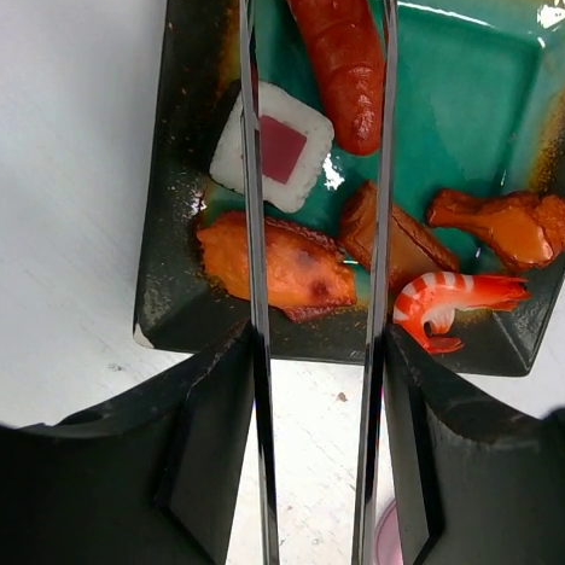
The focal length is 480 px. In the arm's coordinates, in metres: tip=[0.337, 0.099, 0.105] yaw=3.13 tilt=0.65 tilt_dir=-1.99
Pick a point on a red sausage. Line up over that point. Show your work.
Red sausage: pixel (333, 16)
Where the gripper would land: (285, 279)
Error right in the image ≈ 0.020 m
Error up in the image ≈ 0.101 m
Image right, in the arm's axes = (cos(yaw), sin(yaw)) = (cos(3.13), sin(3.13)) = (-1.000, 0.012)
Image up, in the arm's axes = (-sin(yaw), cos(yaw)) = (-0.012, -1.000)
Move = error right * image right + error up * image up = 0.020 * (-1.000, 0.012) + 0.101 * (-0.012, -1.000) = (-0.021, -0.101) m
Target = tip + move = (0.337, 0.099) + (-0.021, -0.101) = (0.316, -0.002) m
Distance to move = sqrt((-0.021)^2 + (-0.101)^2) = 0.103 m
Lined up before the move (within 0.02 m)? 0.103 >= 0.02, so no
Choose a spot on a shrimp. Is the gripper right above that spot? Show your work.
Shrimp: pixel (430, 300)
Where the gripper would land: (285, 279)
Error right in the image ≈ 0.066 m
Error up in the image ≈ -0.014 m
Image right, in the arm's axes = (cos(yaw), sin(yaw)) = (cos(3.13), sin(3.13)) = (-1.000, 0.012)
Image up, in the arm's axes = (-sin(yaw), cos(yaw)) = (-0.012, -1.000)
Move = error right * image right + error up * image up = 0.066 * (-1.000, 0.012) + (-0.014) * (-0.012, -1.000) = (-0.066, 0.015) m
Target = tip + move = (0.337, 0.099) + (-0.066, 0.015) = (0.271, 0.114) m
Distance to move = sqrt((-0.066)^2 + 0.015^2) = 0.068 m
Lined up (within 0.02 m)? 0.068 >= 0.02, so no
